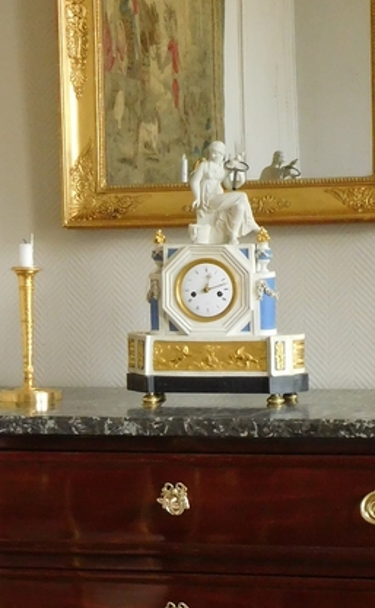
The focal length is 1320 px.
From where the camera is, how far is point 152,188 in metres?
2.98

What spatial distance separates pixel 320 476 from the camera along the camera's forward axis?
2.33 meters

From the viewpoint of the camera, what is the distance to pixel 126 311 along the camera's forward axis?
119 inches

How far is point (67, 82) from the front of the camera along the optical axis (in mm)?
2995

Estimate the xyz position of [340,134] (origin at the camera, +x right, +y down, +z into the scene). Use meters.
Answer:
(0.33, -0.37, 2.86)

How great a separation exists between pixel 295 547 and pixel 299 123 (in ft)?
3.25

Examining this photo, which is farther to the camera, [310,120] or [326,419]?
[310,120]

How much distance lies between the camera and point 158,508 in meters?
2.40

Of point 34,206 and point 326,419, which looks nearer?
point 326,419

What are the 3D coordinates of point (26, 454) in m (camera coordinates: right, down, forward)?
(-0.30, 0.28, 2.46)

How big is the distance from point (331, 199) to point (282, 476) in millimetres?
766

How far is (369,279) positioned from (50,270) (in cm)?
74

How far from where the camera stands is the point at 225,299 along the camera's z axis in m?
2.60

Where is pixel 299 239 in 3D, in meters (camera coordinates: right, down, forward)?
(0.25, -0.14, 2.94)

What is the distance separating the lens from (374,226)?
2898mm

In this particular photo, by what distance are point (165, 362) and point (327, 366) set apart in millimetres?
489

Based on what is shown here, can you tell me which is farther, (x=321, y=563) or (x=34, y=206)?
(x=34, y=206)

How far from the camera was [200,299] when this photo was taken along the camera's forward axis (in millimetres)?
2609

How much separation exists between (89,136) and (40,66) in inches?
8.5

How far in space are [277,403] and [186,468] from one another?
0.85ft

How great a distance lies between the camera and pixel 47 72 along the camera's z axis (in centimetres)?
307
